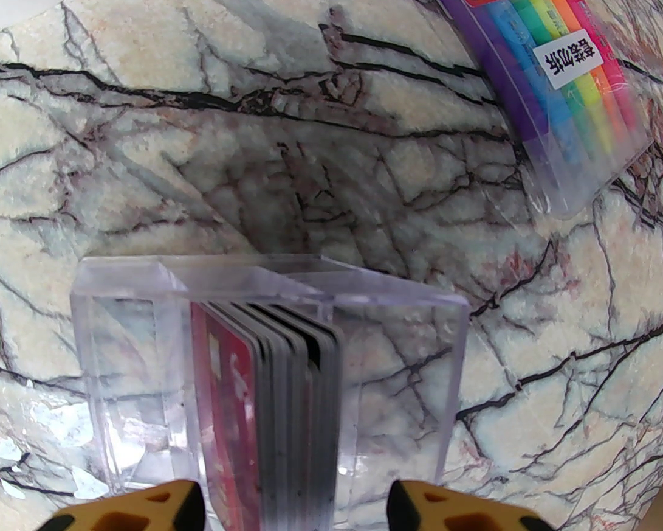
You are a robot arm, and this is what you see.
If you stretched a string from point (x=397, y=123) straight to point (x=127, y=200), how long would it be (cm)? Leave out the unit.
10.5
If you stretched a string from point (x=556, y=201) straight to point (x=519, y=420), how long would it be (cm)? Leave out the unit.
11.0
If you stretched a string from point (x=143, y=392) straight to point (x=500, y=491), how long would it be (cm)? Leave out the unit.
19.4
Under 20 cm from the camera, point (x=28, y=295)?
Yep.
